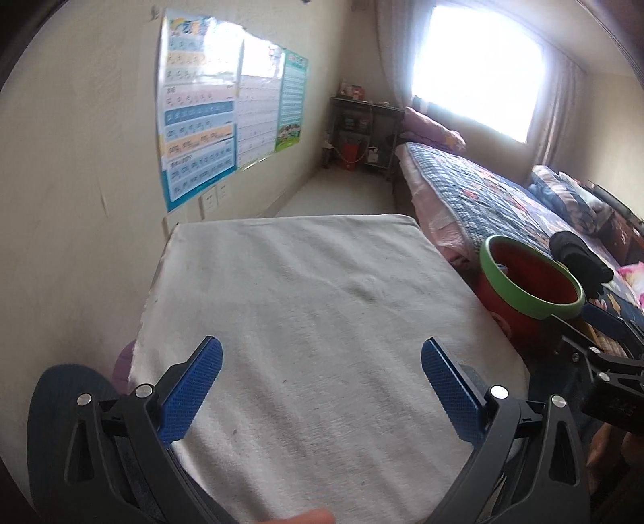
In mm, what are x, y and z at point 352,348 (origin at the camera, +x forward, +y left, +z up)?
(288, -37, -93)

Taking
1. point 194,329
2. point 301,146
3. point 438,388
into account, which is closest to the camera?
point 438,388

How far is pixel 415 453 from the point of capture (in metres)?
0.189

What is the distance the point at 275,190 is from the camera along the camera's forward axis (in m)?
1.368

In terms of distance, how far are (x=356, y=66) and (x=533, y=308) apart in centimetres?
267.8

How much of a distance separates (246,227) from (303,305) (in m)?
0.220

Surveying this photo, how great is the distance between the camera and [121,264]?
18.12 inches

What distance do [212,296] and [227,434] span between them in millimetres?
189

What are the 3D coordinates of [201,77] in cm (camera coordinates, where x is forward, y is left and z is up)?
(48.3, 34.9, 55.9)

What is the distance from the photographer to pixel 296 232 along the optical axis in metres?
0.467

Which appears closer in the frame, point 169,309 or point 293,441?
point 293,441

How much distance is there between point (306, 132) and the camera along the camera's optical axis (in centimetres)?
157.4

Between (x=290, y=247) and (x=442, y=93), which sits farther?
(x=442, y=93)

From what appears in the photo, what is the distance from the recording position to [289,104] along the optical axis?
1.135 meters

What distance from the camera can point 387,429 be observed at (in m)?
0.211

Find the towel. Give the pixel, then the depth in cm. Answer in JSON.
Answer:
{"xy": [314, 323], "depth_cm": 31.1}

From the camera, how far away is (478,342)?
1.006 feet

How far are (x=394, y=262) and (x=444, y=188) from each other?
0.500m
